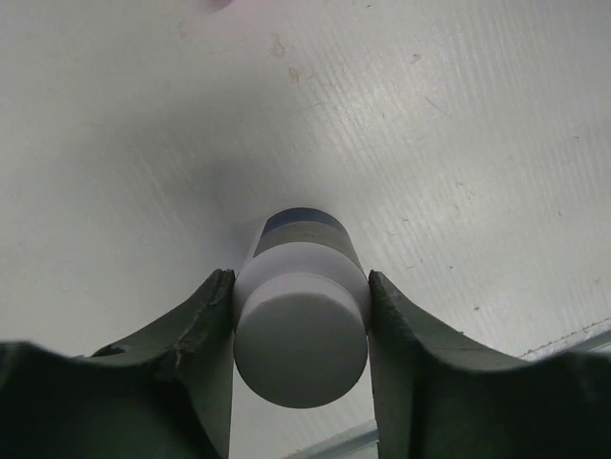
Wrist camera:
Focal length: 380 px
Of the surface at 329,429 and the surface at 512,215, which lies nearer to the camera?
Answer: surface at 512,215
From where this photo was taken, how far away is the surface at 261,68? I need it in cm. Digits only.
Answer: 16.6
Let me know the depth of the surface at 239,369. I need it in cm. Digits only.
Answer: 10.7
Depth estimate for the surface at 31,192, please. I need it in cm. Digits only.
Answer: 17.8
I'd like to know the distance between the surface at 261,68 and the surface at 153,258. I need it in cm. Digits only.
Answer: 10.6
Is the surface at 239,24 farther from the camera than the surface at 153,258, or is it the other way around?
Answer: surface at 153,258
